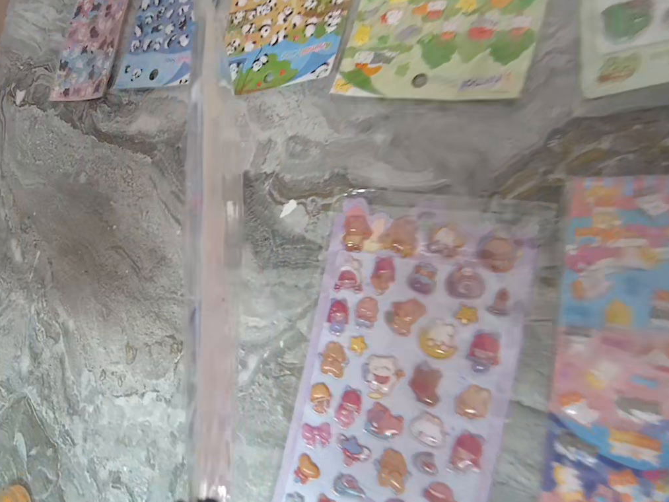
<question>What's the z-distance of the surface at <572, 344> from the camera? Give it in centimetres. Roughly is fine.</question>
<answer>Approximately 23 centimetres.</answer>
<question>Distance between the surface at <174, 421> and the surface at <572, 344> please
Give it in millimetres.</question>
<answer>Approximately 225 millimetres.</answer>
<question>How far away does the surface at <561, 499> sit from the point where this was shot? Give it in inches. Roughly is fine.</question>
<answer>Approximately 8 inches.</answer>
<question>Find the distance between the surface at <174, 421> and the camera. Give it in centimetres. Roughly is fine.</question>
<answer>Approximately 28 centimetres.</answer>
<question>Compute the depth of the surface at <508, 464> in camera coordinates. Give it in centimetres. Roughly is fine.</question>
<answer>Approximately 22 centimetres.</answer>
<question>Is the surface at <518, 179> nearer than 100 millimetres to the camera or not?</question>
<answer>Nope.</answer>
